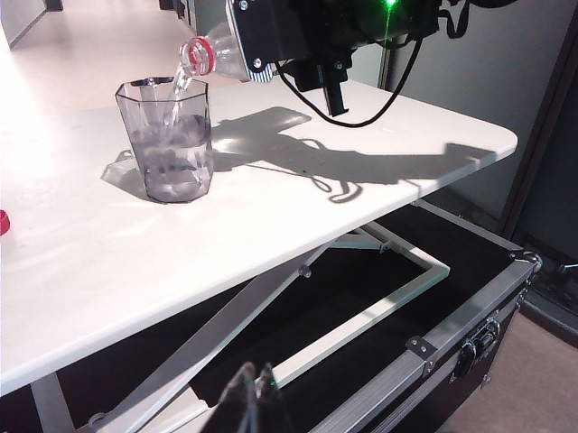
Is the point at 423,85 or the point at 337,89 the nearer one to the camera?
the point at 337,89

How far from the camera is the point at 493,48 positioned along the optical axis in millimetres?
1126

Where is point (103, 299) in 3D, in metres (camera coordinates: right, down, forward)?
(-0.136, 0.057, 0.290)

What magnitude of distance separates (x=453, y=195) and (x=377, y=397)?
1.017 m

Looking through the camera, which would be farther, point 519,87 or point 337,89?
point 519,87

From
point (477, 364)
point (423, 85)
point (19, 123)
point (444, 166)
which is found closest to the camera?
point (444, 166)

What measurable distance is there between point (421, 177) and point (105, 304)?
341 mm

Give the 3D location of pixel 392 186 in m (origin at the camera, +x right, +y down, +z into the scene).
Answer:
(0.103, -0.034, 0.441)

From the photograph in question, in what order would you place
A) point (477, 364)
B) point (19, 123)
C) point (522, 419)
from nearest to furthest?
point (19, 123), point (477, 364), point (522, 419)

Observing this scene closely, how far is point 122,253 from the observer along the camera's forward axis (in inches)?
13.07

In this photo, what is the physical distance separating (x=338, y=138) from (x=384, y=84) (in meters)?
1.123

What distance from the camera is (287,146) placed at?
52.5 cm

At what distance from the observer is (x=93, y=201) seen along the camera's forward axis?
399 mm

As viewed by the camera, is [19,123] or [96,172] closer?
[96,172]

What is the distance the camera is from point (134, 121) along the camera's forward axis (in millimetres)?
348

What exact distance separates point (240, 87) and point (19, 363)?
1.957 feet

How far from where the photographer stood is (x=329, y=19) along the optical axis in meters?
0.364

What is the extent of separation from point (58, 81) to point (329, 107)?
11.445 ft

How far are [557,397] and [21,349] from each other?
114.5cm

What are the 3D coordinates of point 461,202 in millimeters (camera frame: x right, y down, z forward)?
(543, -50, 1359)

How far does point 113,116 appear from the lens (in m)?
0.598

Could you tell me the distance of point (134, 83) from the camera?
375mm

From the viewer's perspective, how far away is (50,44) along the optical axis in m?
4.170
